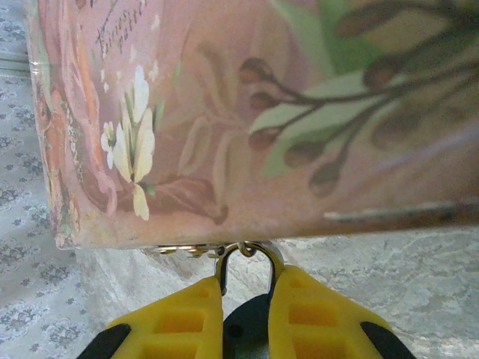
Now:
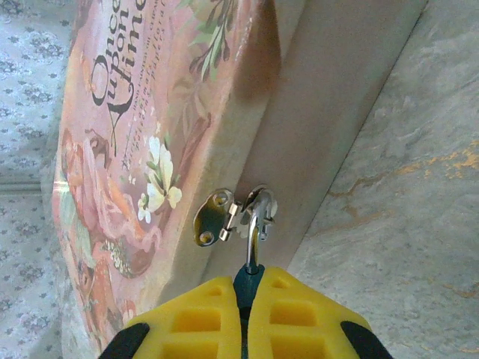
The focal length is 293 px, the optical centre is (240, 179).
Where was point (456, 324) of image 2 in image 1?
out of view
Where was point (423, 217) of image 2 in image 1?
out of view
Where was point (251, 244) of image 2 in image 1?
moved
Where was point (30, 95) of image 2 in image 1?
out of view
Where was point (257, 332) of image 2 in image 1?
on the gripper
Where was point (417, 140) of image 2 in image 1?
out of view
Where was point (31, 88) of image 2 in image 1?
out of view
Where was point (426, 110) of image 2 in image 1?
out of view
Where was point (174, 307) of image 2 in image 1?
on the gripper
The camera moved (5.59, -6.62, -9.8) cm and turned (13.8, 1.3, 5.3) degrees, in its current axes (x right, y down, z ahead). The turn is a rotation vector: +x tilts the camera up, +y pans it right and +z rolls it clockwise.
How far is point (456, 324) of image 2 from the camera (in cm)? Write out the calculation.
In image 1: out of view, so can't triangulate
Depth ≈ 11.1 cm
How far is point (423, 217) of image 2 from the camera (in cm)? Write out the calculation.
In image 1: out of view, so can't triangulate
Depth ≈ 11.9 cm
